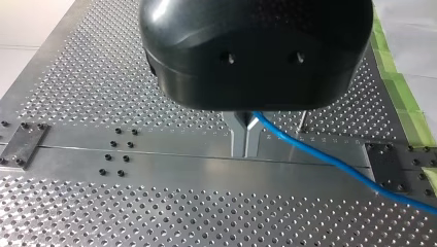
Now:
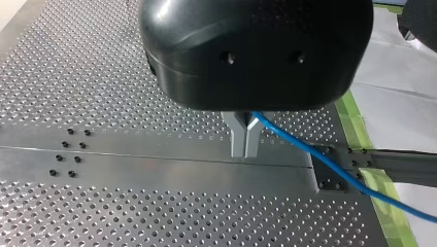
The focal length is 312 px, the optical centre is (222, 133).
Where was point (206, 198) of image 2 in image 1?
[256, 199]
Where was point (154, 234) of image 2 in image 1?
[204, 235]
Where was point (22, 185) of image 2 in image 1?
[73, 185]
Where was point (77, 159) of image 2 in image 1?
[126, 158]
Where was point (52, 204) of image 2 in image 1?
[102, 203]
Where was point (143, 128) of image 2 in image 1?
[188, 126]
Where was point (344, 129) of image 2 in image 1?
[403, 125]
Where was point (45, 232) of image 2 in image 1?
[97, 231]
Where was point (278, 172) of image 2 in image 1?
[332, 172]
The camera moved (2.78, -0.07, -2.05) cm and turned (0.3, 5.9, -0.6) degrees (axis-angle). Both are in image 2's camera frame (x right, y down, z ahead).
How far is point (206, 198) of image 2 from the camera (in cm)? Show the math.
Match in image 1: (256, 199)
Lens distortion: small
With the camera's turn undone = (256, 199) rotated by (-0.3, -5.9, 0.6) degrees = (223, 201)
Parallax in x = 223 − 206 = 17 px
Pixels from centre = 223 − 222 = 1 px
Depth = (focal length × move right − pixels from centre × move ahead) / parallax = (312 × 2.78 − 1 × (-2.05)) / 17 = (867.36 − (-2.05)) / 17 = 869.41 / 17 = 51.1 cm
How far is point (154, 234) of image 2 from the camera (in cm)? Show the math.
Match in image 1: (204, 235)
Lens distortion: small
With the camera's turn undone = (204, 235) rotated by (-0.3, -5.9, 0.6) degrees = (170, 238)
Parallax in x = 170 − 154 = 16 px
Pixels from centre = 170 − 222 = -52 px
Depth = (focal length × move right − pixels from centre × move ahead) / parallax = (312 × 2.78 − (-52) × (-2.05)) / 16 = (867.36 − 106.6) / 16 = 760.76 / 16 = 47.5 cm
